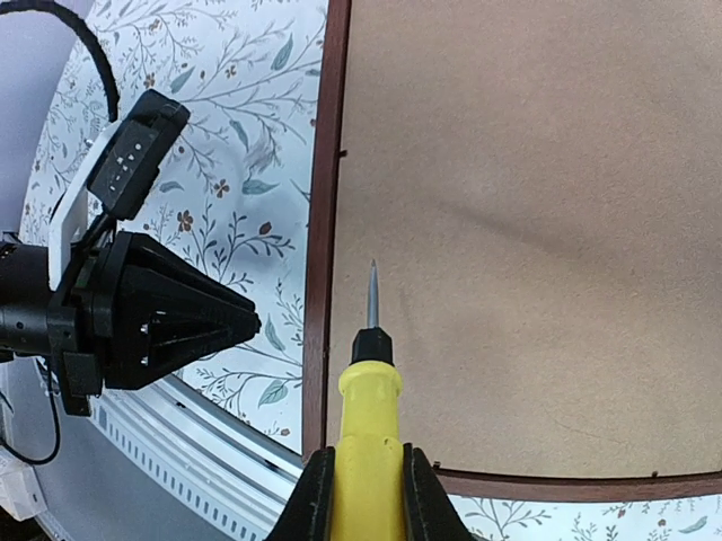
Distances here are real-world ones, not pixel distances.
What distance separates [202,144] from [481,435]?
0.306m

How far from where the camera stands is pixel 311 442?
0.851 feet

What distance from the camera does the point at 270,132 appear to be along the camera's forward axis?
273mm

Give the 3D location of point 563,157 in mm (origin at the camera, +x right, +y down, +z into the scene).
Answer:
(123, -68, 207)

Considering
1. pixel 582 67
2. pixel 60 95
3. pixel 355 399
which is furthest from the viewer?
pixel 60 95

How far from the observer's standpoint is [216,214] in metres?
0.289

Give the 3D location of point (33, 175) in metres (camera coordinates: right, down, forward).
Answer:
(-0.463, -0.131, 0.391)

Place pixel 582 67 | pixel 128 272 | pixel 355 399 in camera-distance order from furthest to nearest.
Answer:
1. pixel 582 67
2. pixel 128 272
3. pixel 355 399

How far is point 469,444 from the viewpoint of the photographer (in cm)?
22.7

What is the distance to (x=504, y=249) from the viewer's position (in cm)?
22.0

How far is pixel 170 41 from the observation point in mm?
308

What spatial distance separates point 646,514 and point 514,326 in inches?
7.72

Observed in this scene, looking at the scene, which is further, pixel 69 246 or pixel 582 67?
pixel 582 67

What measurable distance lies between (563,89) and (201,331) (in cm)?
26.2

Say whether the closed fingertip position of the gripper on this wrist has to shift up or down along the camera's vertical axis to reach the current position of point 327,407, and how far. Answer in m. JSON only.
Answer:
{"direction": "down", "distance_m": 0.045}

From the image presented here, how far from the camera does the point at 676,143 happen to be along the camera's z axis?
0.182 metres

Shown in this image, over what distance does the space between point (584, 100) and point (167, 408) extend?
1.365 ft

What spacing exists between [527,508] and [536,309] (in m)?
0.149

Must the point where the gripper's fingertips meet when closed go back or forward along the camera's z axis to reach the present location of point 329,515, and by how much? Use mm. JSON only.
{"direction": "back", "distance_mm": 23}

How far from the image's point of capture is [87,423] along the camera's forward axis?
35.7cm

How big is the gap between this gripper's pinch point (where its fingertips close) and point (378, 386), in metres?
0.022

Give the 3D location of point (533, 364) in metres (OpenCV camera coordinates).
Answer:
(0.105, 0.059, 0.216)

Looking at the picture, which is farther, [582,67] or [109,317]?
[582,67]

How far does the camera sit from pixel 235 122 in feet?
0.928

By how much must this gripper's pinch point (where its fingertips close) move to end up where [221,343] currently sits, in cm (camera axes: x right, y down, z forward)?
(-7.8, -1.2, 10.4)

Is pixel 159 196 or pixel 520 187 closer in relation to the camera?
pixel 520 187

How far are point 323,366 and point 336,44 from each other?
23.0cm
